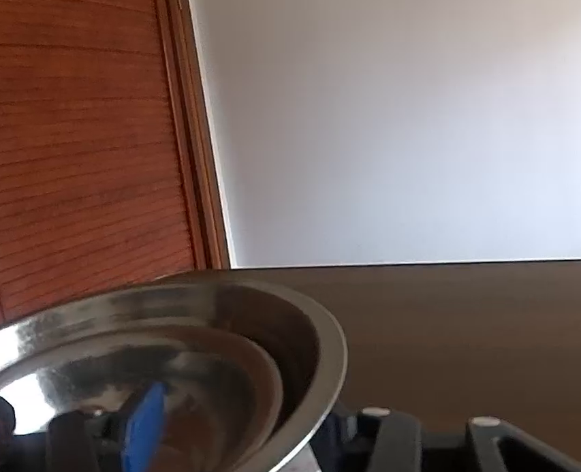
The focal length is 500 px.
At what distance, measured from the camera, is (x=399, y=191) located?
2133 millimetres

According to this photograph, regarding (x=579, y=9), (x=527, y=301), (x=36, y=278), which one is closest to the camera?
(x=527, y=301)

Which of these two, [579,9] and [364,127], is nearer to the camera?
[579,9]

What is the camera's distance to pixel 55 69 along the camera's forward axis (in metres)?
0.994

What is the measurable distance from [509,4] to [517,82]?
1.069 feet

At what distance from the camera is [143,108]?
4.138 feet

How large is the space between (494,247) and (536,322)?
1832 mm

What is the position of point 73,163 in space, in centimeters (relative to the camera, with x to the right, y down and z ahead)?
(-47.5, -16.7, 104.3)

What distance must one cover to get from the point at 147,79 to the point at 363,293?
108.7 cm

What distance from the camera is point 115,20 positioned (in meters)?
1.163

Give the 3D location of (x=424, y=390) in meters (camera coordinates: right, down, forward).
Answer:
(0.068, 0.076, 0.239)

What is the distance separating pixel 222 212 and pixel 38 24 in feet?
5.387

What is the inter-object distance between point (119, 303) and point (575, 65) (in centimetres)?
204.1

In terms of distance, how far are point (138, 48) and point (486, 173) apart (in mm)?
1408

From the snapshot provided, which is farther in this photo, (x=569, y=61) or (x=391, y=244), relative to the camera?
(x=391, y=244)

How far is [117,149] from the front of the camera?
1.172 meters

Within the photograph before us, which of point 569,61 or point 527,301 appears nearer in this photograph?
point 527,301

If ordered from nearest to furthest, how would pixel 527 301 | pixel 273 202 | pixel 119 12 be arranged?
pixel 527 301, pixel 119 12, pixel 273 202

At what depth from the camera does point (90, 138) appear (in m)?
1.091

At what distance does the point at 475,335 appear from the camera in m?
0.292

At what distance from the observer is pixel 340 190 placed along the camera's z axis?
225.3 centimetres

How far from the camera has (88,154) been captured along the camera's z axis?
108.2cm

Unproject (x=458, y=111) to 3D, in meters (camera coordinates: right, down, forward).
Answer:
(0.692, -0.512, 1.948)
